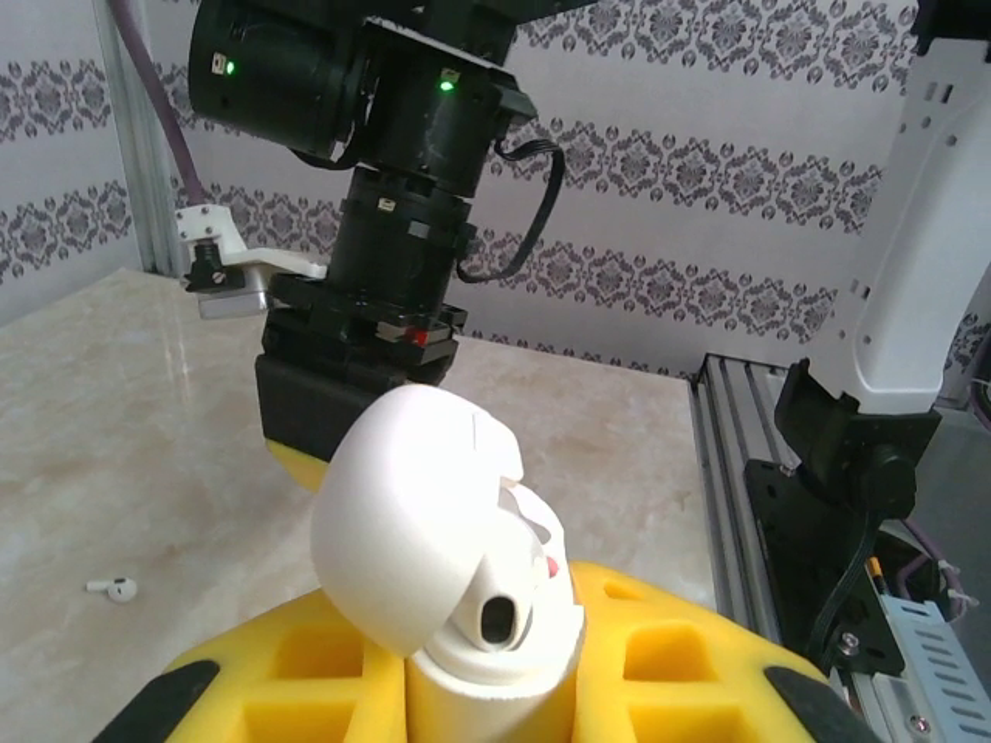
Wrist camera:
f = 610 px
- what length is the lid
- approx. 29 mm
- If you measured from the camera, would the lid or the earbud @ [121, 588] be closer?
- the lid
